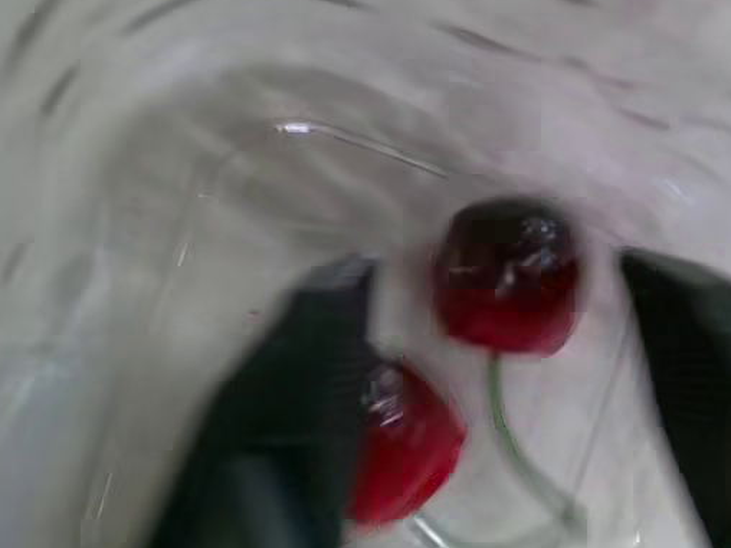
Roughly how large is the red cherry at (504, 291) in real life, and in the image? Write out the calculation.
Physical size ~ 3.2 cm
Opposite edges: (499, 351), (514, 197)
Size in pixels = sqrt((514 - 499)**2 + (351 - 197)**2) = 155 px
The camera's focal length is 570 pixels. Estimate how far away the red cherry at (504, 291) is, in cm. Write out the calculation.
Distance = focal length * physical size / size in pixels = 570 * 3.2 / 155 = 11.8 cm
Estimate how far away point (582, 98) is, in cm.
12.1
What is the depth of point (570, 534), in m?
0.130
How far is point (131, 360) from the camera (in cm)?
9.8
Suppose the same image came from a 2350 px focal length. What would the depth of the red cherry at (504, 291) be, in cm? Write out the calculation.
Distance = focal length * physical size / size in pixels = 2350 * 3.2 / 155 = 48.5 cm
